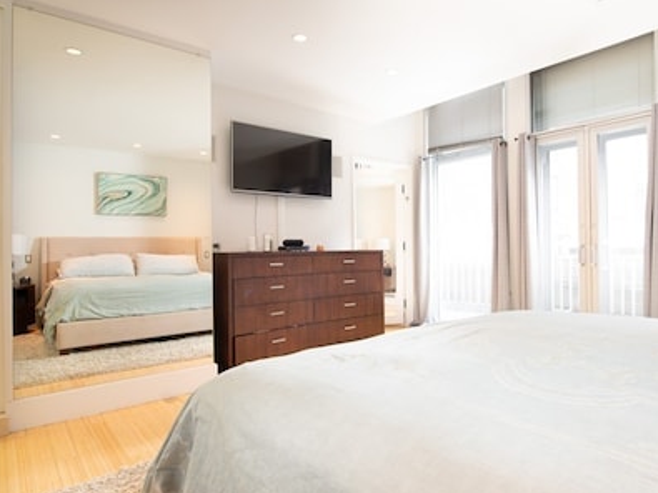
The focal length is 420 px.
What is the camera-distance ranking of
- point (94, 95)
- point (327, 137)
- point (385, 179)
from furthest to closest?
point (385, 179) → point (327, 137) → point (94, 95)

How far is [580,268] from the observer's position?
3.69 meters

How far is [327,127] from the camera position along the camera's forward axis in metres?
4.74

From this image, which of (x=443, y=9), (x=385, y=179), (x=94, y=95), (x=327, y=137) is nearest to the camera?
(x=443, y=9)

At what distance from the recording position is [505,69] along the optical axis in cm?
336

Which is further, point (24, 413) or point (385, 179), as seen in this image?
point (385, 179)

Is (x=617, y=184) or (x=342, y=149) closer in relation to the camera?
(x=617, y=184)

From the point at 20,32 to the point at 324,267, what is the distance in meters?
2.61

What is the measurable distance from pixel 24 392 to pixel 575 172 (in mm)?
4648

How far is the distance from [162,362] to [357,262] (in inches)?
73.3

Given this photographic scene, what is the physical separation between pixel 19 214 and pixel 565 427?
3139 millimetres

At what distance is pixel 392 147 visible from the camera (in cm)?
522

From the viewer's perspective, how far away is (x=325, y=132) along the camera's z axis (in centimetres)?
473

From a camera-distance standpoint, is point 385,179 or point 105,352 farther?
point 385,179

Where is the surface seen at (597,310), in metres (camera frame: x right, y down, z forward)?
(2.51, 0.60, 3.56)

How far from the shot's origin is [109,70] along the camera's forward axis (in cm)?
314

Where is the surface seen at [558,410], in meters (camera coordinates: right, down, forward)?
(0.48, 0.34, 0.81)

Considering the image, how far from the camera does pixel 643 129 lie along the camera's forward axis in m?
3.34

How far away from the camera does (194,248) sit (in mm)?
3434

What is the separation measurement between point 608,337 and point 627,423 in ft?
2.86

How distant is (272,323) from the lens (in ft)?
12.0

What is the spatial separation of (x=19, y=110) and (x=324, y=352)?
2.63 meters

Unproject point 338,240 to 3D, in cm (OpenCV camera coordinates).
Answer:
(16, -7, 482)
